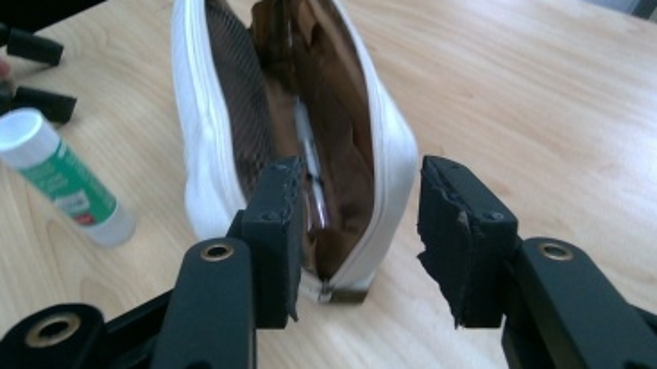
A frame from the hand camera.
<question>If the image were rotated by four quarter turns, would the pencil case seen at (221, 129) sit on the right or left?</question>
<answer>left</answer>
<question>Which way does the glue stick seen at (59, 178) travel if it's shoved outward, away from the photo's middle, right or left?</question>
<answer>left</answer>
